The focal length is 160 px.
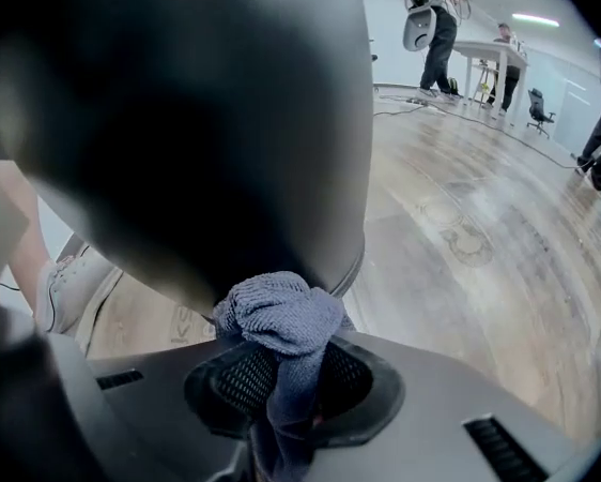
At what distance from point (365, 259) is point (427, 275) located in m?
0.06

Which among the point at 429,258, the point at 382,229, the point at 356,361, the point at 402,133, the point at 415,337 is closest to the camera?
the point at 356,361

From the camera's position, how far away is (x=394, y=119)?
1.596 feet

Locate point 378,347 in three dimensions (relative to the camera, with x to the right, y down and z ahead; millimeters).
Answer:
(38, 51, 66)

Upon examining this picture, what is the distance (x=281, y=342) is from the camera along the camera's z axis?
0.229ft

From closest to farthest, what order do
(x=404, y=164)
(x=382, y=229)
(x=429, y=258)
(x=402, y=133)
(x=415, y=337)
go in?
(x=415, y=337) → (x=429, y=258) → (x=382, y=229) → (x=404, y=164) → (x=402, y=133)

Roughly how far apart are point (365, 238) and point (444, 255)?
0.09 metres

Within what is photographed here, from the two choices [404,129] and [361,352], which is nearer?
[361,352]

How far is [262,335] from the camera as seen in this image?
0.07 metres

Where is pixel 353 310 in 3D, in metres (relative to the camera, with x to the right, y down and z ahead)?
(0.044, 0.056, 0.122)

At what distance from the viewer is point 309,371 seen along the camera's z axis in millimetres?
71

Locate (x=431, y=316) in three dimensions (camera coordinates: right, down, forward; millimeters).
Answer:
(107, 60, 104)

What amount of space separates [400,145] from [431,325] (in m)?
0.38

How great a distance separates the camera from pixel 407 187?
0.21 m

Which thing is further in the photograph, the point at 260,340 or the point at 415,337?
the point at 415,337

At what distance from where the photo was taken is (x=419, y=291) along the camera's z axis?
119 mm

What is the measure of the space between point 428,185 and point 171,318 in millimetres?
392

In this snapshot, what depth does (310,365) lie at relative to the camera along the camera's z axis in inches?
2.75

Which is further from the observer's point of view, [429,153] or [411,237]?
[429,153]

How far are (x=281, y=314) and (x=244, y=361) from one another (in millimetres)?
28

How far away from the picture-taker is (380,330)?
0.353ft

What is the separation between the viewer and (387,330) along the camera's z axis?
10.6cm
